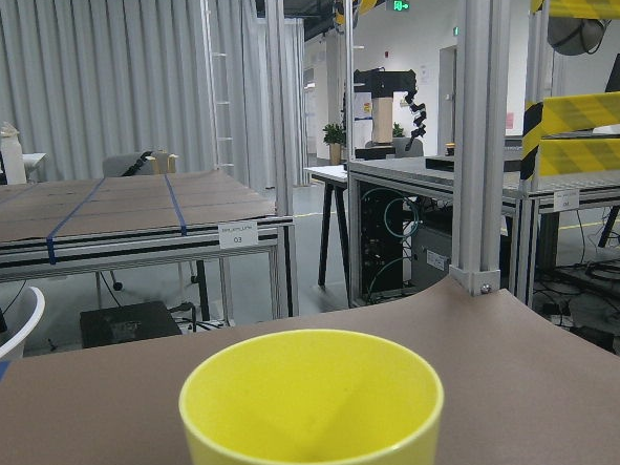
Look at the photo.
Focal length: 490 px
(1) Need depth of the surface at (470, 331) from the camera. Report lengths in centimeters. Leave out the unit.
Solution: 37.6
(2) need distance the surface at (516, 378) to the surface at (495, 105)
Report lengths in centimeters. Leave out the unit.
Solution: 21.9
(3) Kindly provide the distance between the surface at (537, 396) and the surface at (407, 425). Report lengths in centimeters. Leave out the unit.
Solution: 15.9
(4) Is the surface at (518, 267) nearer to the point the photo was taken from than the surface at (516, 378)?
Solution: no
